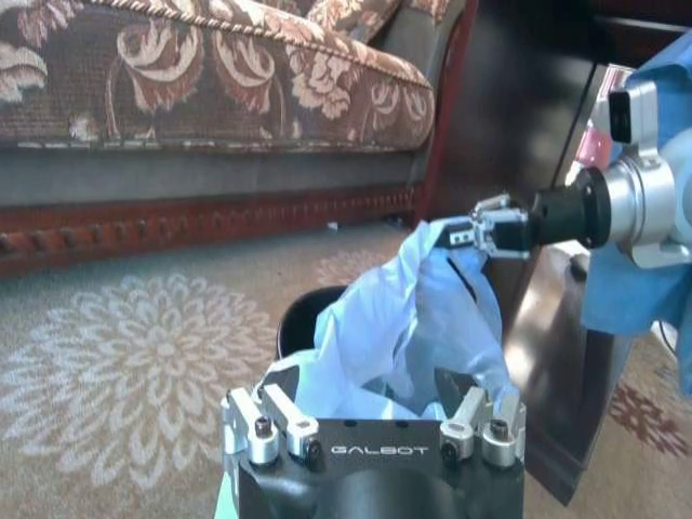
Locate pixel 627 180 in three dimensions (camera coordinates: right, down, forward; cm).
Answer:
(28.4, -6.4, 36.0)

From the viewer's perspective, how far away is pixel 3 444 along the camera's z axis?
46.2cm

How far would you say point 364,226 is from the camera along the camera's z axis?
1389 millimetres

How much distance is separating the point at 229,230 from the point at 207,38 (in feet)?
1.087

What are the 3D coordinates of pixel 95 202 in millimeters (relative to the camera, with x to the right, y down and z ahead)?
(-469, -83, 641)

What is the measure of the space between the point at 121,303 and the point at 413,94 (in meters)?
0.895

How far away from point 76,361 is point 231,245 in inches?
18.23

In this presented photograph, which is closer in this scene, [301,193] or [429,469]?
[429,469]

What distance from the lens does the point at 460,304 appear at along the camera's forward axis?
1.269 feet

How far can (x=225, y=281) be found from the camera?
34.34 inches

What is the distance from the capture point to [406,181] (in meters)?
1.348

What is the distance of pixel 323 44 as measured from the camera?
824 millimetres

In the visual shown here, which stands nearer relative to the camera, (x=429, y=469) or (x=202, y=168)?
(x=429, y=469)

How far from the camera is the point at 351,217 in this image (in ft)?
3.813

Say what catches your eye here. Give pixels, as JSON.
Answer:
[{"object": "bag", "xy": [415, 323]}]

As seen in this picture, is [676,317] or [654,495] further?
[654,495]

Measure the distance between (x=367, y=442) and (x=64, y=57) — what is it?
1.957 ft

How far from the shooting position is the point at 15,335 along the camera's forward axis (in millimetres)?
592
